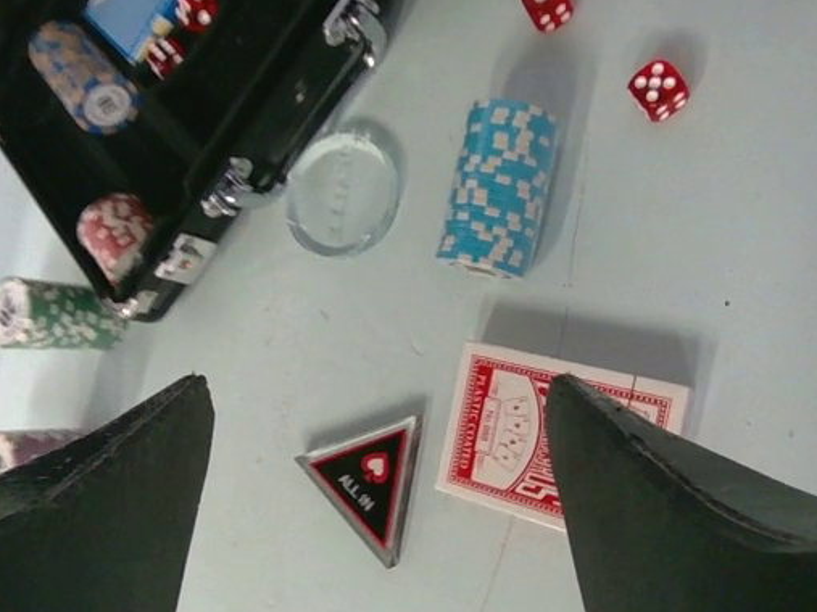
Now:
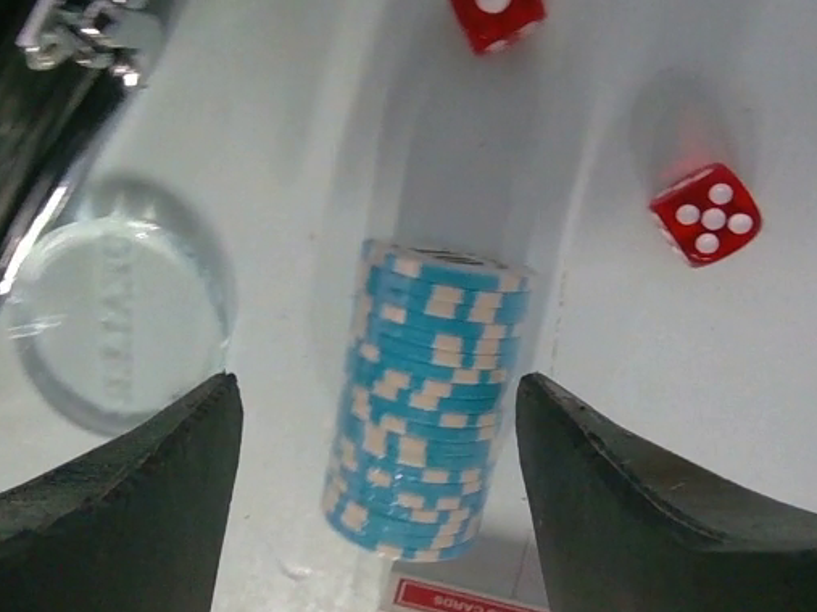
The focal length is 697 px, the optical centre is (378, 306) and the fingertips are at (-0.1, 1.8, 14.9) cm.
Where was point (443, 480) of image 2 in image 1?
[496, 215]
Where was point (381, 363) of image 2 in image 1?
[468, 155]
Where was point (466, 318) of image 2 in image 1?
[510, 124]
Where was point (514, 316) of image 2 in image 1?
[540, 130]
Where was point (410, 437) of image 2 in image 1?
[479, 188]
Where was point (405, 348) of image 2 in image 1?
[479, 142]
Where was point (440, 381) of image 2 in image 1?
[496, 156]
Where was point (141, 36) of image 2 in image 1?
[375, 32]
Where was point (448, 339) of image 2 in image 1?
[501, 134]
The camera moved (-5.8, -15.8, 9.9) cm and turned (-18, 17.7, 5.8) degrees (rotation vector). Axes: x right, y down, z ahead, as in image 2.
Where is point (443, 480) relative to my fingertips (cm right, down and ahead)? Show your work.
Same point in image 1: (496, 215)
Lens distortion: small
With the camera's turn undone = (496, 215) rotated by (18, -17.7, -5.8) degrees = (255, -28)
Shift in y = -28 - 480 = -508 px
Pixels from centre = -28 - 306 = -334 px
Depth = (focal length · move down - pixels from centre · move ahead) / shift = (697 · (-15.8) - (-334) · 9.9) / (-508) = (-11012.6 - (-3306.6)) / (-508) = -7706 / (-508) = 15.2 cm
Right of the camera = (x - centre x) · depth / focal length = (443 - 378) · 15.2 / 697 = 1.4 cm
Down from the camera = (y - centre y) · depth / focal length = (480 - 306) · 15.2 / 697 = 3.8 cm
Offset = (right, down, depth) - fingertips = (1.4, 3.8, 15.2) - (-0.1, 1.8, 14.9) = (1.5, 2.0, 0.3) cm
Between the fingers? maybe
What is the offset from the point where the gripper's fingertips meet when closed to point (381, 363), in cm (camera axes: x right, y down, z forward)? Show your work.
Same point in image 1: (468, 155)
Lens distortion: small
With the camera's turn undone = (468, 155) rotated by (18, -17.7, -5.8) degrees = (216, -103)
Shift in y = -103 - 363 = -466 px
Pixels from centre = -103 - 306 = -409 px
Depth = (focal length · move down - pixels from centre · move ahead) / shift = (697 · (-15.8) - (-409) · 9.9) / (-466) = (-11012.6 - (-4049.1)) / (-466) = -6963.5 / (-466) = 14.9 cm
Right of the camera = (x - centre x) · depth / focal length = (381 - 378) · 14.9 / 697 = 0.1 cm
Down from the camera = (y - centre y) · depth / focal length = (363 - 306) · 14.9 / 697 = 1.2 cm
Offset = (right, down, depth) - fingertips = (0.1, 1.2, 14.9) - (-0.1, 1.8, 14.9) = (0.2, -0.6, 0.0) cm
Between the fingers? yes
